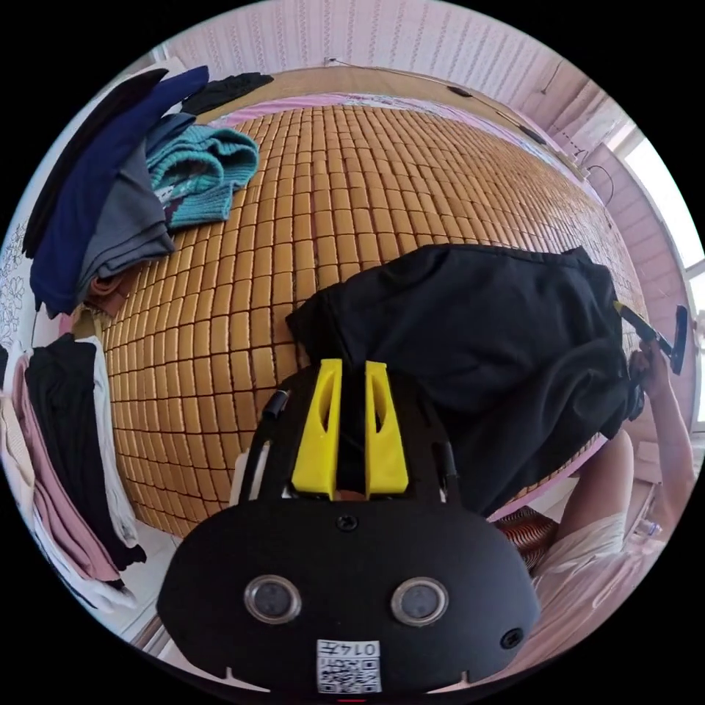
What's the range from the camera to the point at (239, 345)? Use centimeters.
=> 22.2 cm.
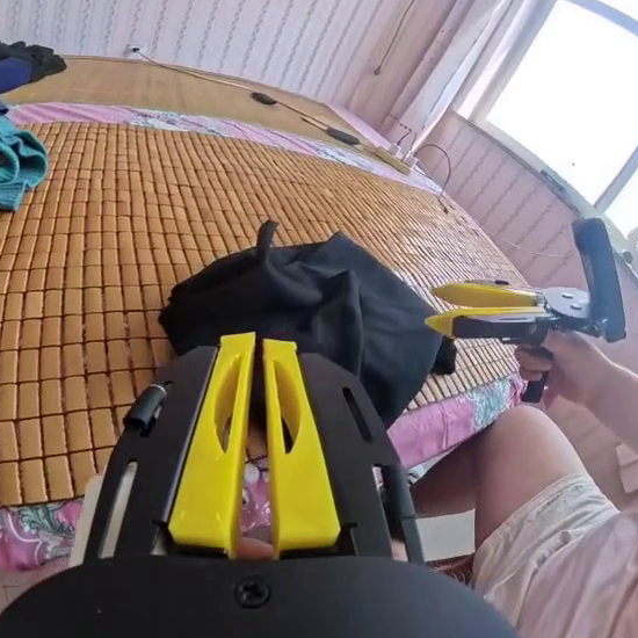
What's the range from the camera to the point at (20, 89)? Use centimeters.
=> 71.7 cm.
